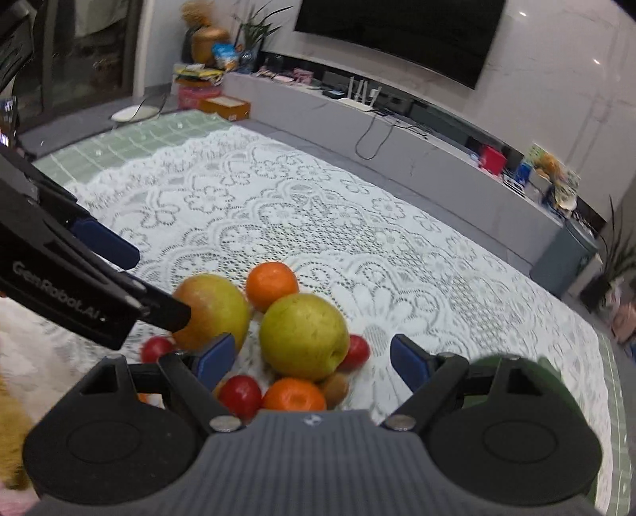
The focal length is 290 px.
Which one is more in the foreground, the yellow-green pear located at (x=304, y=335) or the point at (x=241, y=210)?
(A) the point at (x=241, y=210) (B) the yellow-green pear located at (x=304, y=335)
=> B
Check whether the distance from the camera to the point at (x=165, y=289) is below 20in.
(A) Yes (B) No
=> A
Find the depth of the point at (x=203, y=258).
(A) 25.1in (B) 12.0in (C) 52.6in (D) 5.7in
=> B
